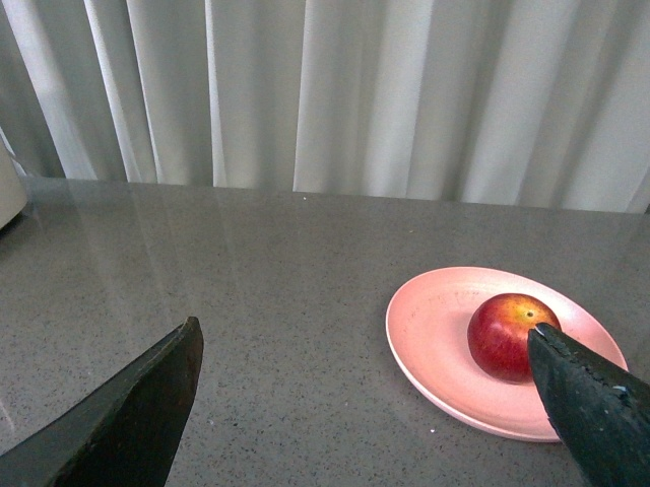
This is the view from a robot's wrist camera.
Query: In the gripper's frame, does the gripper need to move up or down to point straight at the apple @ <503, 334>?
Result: Down
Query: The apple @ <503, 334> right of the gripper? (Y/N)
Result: Y
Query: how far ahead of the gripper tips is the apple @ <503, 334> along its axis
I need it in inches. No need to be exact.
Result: Approximately 8 inches
